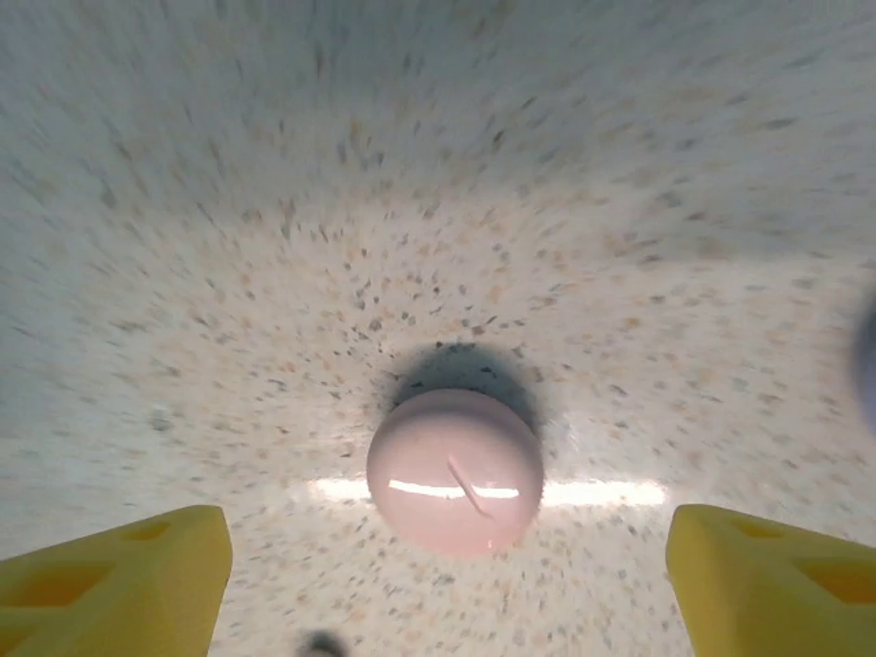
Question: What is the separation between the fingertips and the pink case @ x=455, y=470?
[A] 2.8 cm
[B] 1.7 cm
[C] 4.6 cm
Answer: [C] 4.6 cm

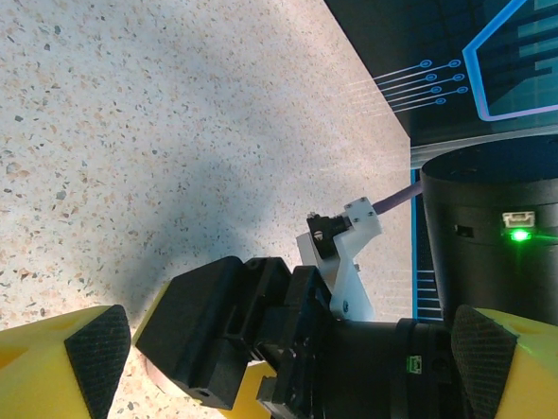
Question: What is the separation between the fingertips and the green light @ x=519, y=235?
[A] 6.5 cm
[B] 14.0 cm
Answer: [A] 6.5 cm

